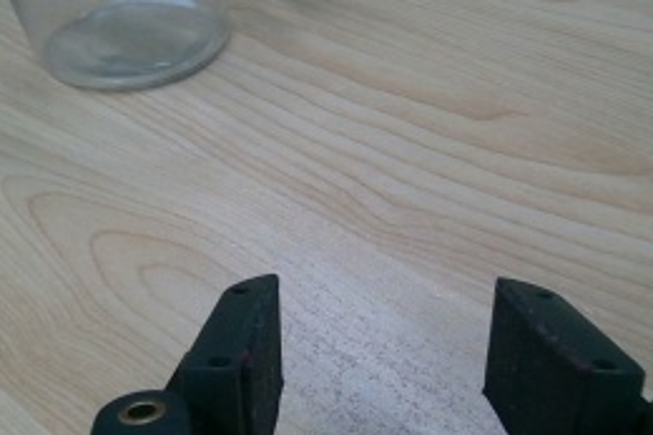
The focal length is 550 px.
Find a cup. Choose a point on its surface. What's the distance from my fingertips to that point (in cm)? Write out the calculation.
Where the fingertips would meet: pixel (383, 333), depth ≈ 11.2 cm
Cup: pixel (114, 44), depth ≈ 20.3 cm
Forward = object depth − fingertip depth = 20.3 − 11.2 = 9.1 cm
Right of the fingertips ≈ -9.4 cm
Down from the fingertips ≈ -10.3 cm
Straight-line distance = √(forward² + right² + down²) = √(9.1² + (-9.4)² + (-10.3)²) = 16.7 cm
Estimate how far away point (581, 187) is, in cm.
17.4
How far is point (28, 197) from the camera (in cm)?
17.3
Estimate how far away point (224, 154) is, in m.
0.18
